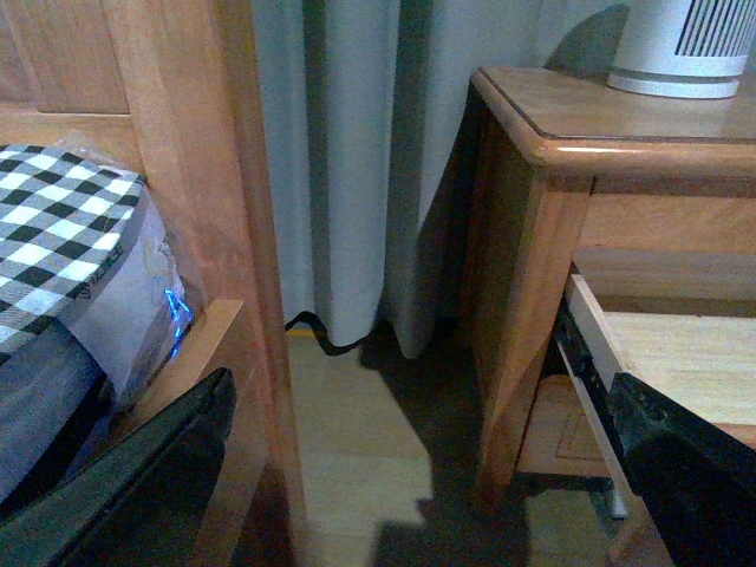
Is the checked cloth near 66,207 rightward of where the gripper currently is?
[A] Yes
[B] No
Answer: B
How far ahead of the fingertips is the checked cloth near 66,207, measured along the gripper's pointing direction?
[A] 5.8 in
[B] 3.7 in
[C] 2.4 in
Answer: A
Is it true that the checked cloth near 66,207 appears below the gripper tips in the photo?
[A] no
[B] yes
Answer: A
